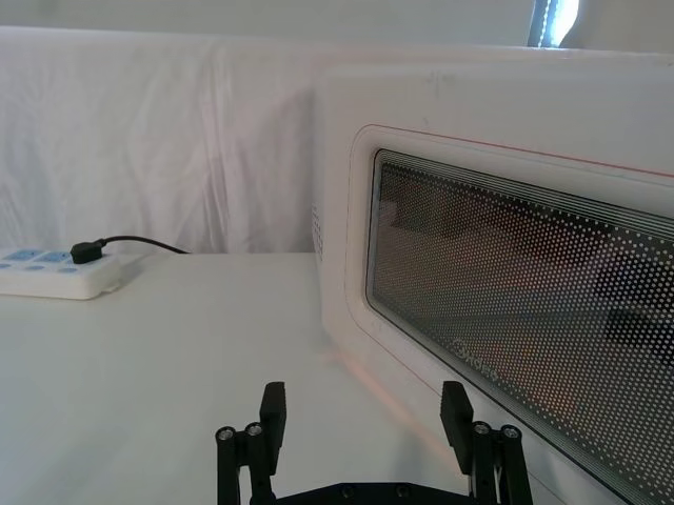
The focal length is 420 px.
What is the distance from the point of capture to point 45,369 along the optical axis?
35.7 cm

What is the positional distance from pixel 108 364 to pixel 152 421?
0.093m

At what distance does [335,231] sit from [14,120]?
0.543 m

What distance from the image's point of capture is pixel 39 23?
2.494 ft

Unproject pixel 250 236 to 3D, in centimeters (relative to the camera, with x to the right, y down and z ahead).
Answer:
(-14.6, -2.7, 67.7)

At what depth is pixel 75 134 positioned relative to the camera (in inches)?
23.52

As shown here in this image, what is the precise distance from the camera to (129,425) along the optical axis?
30.0cm

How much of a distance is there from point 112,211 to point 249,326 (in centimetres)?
35.8

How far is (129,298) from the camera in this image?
480 mm

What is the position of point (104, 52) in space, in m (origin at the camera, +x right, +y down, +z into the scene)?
(-0.325, -0.277, 0.570)

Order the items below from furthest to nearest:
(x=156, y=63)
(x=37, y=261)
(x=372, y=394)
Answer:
(x=156, y=63), (x=37, y=261), (x=372, y=394)

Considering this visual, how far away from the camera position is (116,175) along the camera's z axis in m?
0.621

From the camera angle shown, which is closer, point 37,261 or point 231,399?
point 231,399

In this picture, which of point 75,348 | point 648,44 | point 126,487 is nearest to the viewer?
point 126,487

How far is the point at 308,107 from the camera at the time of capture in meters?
0.620

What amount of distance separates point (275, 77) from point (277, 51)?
0.117 ft

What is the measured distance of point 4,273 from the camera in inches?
18.44

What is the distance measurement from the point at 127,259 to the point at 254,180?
0.214 meters

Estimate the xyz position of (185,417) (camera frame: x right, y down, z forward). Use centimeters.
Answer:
(-11.5, 12.3, 30.9)

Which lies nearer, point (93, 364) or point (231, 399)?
point (231, 399)

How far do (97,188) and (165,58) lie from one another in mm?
219

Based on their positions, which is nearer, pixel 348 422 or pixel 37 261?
pixel 348 422

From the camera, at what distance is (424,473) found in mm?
268
